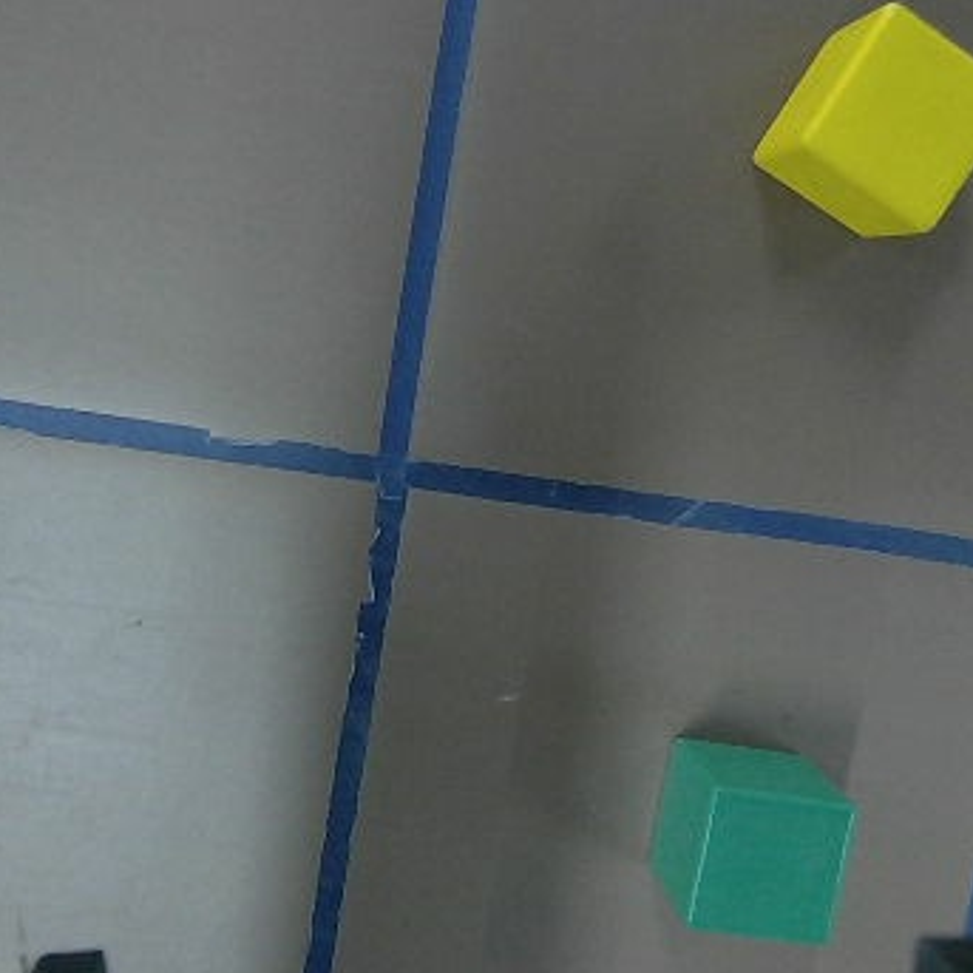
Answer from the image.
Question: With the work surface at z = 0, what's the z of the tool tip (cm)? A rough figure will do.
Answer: 29

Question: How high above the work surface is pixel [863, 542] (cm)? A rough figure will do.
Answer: 0

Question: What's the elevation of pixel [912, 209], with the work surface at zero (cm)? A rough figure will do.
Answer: 5

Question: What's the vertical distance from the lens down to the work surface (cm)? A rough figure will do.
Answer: 44

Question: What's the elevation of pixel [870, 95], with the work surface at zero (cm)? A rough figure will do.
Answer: 5

